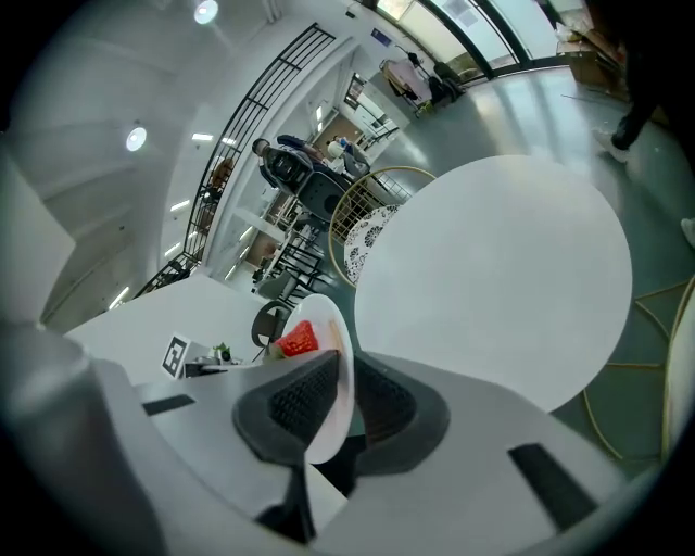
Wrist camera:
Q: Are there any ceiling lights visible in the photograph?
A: Yes, there are.
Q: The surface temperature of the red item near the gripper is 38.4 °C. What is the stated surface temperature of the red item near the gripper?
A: 38.4 °C
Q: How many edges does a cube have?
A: A cube has twelve edges.
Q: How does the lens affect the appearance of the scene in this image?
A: The wide-angle lens strongly curves the scene and leaves the corners of the image dark.
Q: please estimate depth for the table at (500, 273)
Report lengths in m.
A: 0.18 meters
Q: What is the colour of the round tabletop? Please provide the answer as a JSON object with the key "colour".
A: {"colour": "white"}
